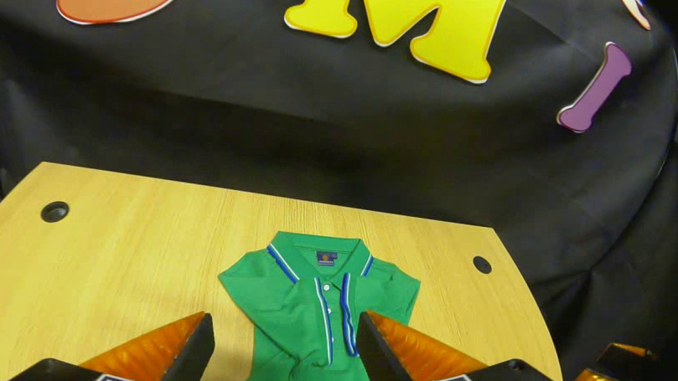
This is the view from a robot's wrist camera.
Q1. Does pixel [330, 248] or pixel [248, 349] sit farther from the camera? Use a full sentence.
A1. For pixel [330, 248] versus pixel [248, 349], the deeper object is pixel [330, 248].

Q2. Does pixel [166, 373] or pixel [233, 359] sit farther from the camera? Use a full sentence.
A2. For pixel [166, 373] versus pixel [233, 359], the deeper object is pixel [233, 359].

Q3. How far into the scene is pixel [418, 358], counting from the camera, in inches? Round it. Use a full sentence.
A3. Pixel [418, 358] lies at roughly 4 inches from the camera.

Q4. Estimate depth: pixel [378, 361]. Measure in inches. Round it. Use a full sentence.
A4. Pixel [378, 361] has a depth from the camera of 4 inches.

Q5. how far away is pixel [424, 342] from the camera in this shot
Measure in inches. Round it. Use a full sentence.
A5. Pixel [424, 342] sits 4 inches from the camera.

